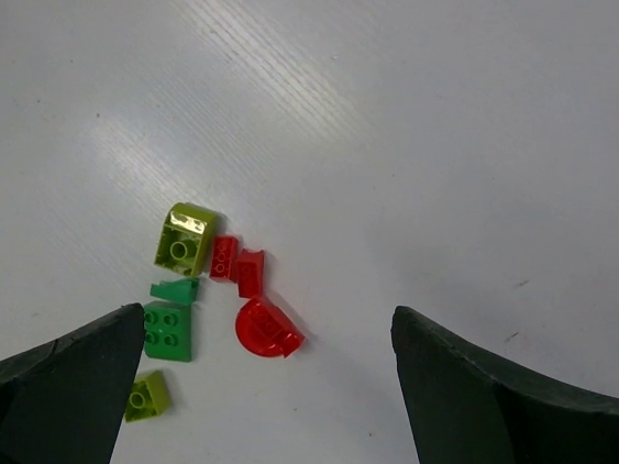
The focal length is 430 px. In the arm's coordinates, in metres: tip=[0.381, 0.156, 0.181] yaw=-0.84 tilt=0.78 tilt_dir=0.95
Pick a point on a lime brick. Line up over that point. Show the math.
Lime brick: at (186, 235)
Spot straight below the gripper: (325, 261)
Error right in the image ~ -0.101 m
Error up in the image ~ 0.018 m
Image right, in the arm's axes = (cos(yaw), sin(yaw)) = (cos(-0.84), sin(-0.84)) = (0.667, -0.745)
Image up, in the arm's axes = (-sin(yaw), cos(yaw)) = (0.745, 0.667)
Move = error right * image right + error up * image up = -0.101 * (0.667, -0.745) + 0.018 * (0.745, 0.667) = (-0.054, 0.087) m
Target = tip + move = (0.381, 0.156) + (-0.054, 0.087) = (0.327, 0.243) m
Distance to move = sqrt((-0.054)**2 + 0.087**2) = 0.102 m
Already lined up (within 0.02 m)? 0.102 >= 0.02, so no
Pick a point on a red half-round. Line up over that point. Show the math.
Red half-round: at (252, 344)
Spot straight below the gripper: (325, 261)
Error right in the image ~ -0.053 m
Error up in the image ~ -0.062 m
Image right, in the arm's axes = (cos(yaw), sin(yaw)) = (cos(-0.84), sin(-0.84)) = (0.667, -0.745)
Image up, in the arm's axes = (-sin(yaw), cos(yaw)) = (0.745, 0.667)
Move = error right * image right + error up * image up = -0.053 * (0.667, -0.745) + (-0.062) * (0.745, 0.667) = (-0.082, -0.002) m
Target = tip + move = (0.381, 0.156) + (-0.082, -0.002) = (0.299, 0.154) m
Distance to move = sqrt((-0.082)**2 + (-0.002)**2) = 0.082 m
Already lined up (within 0.02 m)? 0.082 >= 0.02, so no
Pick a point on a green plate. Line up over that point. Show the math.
Green plate: at (168, 333)
Spot straight below the gripper: (325, 261)
Error right in the image ~ -0.115 m
Error up in the image ~ -0.056 m
Image right, in the arm's axes = (cos(yaw), sin(yaw)) = (cos(-0.84), sin(-0.84)) = (0.667, -0.745)
Image up, in the arm's axes = (-sin(yaw), cos(yaw)) = (0.745, 0.667)
Move = error right * image right + error up * image up = -0.115 * (0.667, -0.745) + (-0.056) * (0.745, 0.667) = (-0.118, 0.048) m
Target = tip + move = (0.381, 0.156) + (-0.118, 0.048) = (0.263, 0.204) m
Distance to move = sqrt((-0.118)**2 + 0.048**2) = 0.127 m
Already lined up (within 0.02 m)? 0.127 >= 0.02, so no
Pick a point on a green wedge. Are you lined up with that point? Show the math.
Green wedge: at (176, 290)
Spot straight below the gripper: (325, 261)
Error right in the image ~ -0.110 m
Error up in the image ~ -0.024 m
Image right, in the arm's axes = (cos(yaw), sin(yaw)) = (cos(-0.84), sin(-0.84)) = (0.667, -0.745)
Image up, in the arm's axes = (-sin(yaw), cos(yaw)) = (0.745, 0.667)
Move = error right * image right + error up * image up = -0.110 * (0.667, -0.745) + (-0.024) * (0.745, 0.667) = (-0.091, 0.066) m
Target = tip + move = (0.381, 0.156) + (-0.091, 0.066) = (0.290, 0.222) m
Distance to move = sqrt((-0.091)**2 + 0.066**2) = 0.112 m
Lined up (within 0.02 m)? 0.112 >= 0.02, so no
